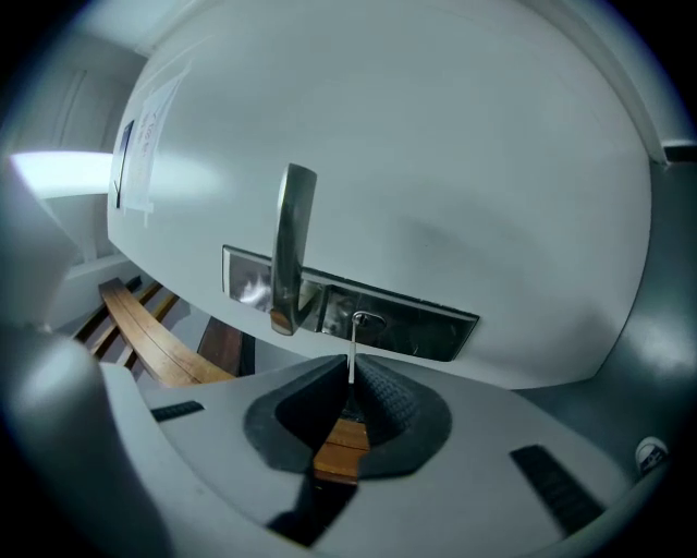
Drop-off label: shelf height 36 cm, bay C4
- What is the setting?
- It looks like an indoor spot right in front of a white door.
- Say the depth of the spot at pixel (288, 220). Use a full sentence.
- The camera is separated from the spot at pixel (288, 220) by 9.9 centimetres.
- From where this photo was taken, how far away is the lever handle at (291, 245)? Use a full sentence.
- Looking through the camera, the lever handle at (291, 245) is about 10.7 centimetres away.
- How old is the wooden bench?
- Can't tell from the photo.
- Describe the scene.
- A fisheye view shows a white door with a metal handle on a shiny plate, and a paper sign stuck to the door. A wooden slatted piece of furniture is on the left, and a shoe shows at the lower right. A grey gripper with dark, textured fingers fills the bottom of the view.
- From the camera's point of view, is the point at (365, 319) more than 10 centimetres away?
- yep
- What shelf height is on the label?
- 36 cm
